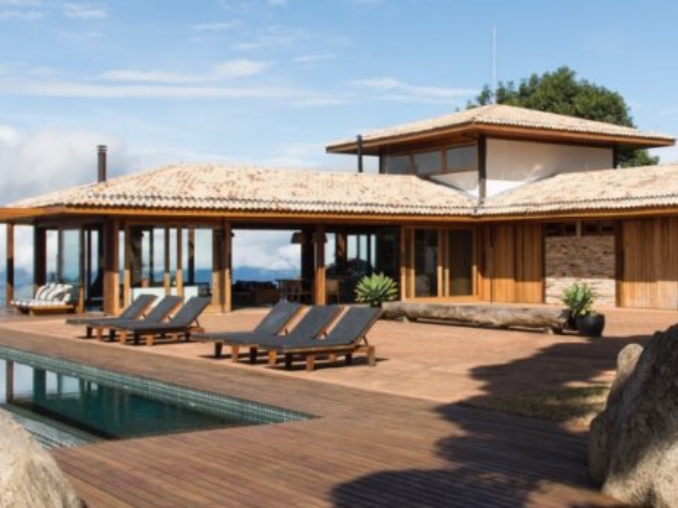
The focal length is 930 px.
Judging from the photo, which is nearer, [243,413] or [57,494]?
[57,494]

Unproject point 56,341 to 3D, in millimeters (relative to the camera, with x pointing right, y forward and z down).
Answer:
(-4816, 17096, 1501)

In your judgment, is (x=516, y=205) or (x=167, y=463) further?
(x=516, y=205)

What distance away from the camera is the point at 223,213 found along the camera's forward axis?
2171cm

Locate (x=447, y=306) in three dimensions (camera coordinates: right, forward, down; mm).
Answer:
(2312, 19647, 1118)

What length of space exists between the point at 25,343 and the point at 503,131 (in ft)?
46.9

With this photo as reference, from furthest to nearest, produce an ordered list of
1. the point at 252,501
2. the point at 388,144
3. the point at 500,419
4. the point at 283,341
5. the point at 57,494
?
the point at 388,144, the point at 283,341, the point at 500,419, the point at 252,501, the point at 57,494

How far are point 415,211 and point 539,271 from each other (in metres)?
3.88

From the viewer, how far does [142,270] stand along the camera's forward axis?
909 inches

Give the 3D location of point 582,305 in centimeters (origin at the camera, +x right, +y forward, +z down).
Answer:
(443, 1658, 95)

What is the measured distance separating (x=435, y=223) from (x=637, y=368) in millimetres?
19518

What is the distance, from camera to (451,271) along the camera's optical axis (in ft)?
84.5

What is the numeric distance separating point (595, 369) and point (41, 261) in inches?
748

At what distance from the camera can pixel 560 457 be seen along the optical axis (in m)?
6.81

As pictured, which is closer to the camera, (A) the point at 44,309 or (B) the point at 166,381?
(B) the point at 166,381

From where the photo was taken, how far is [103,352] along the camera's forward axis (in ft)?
49.7

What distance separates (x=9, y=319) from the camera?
23.0m

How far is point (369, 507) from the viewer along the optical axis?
5.58m

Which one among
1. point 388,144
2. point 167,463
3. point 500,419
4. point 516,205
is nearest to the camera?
point 167,463

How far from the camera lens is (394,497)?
5.80 meters

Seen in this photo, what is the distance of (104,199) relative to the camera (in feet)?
67.1

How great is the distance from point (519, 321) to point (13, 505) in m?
14.1

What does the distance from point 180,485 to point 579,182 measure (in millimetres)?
20408
